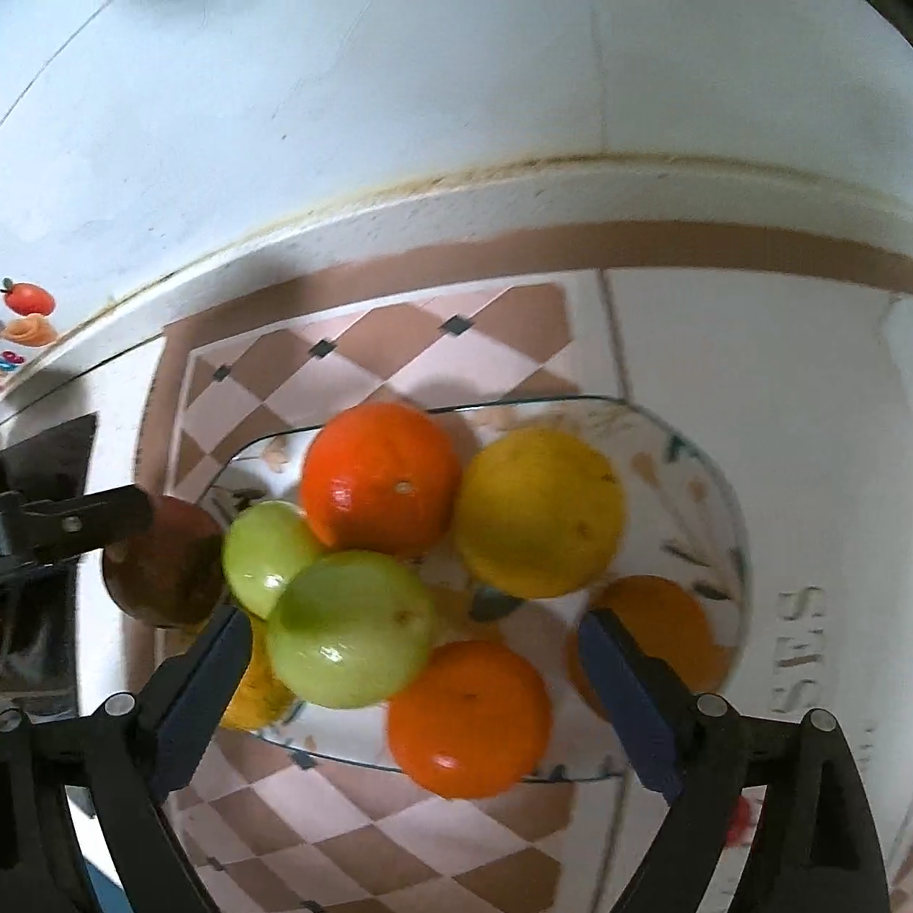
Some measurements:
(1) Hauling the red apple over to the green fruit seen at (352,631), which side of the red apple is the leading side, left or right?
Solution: right
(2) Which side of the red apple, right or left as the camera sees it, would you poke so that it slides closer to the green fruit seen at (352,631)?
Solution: left
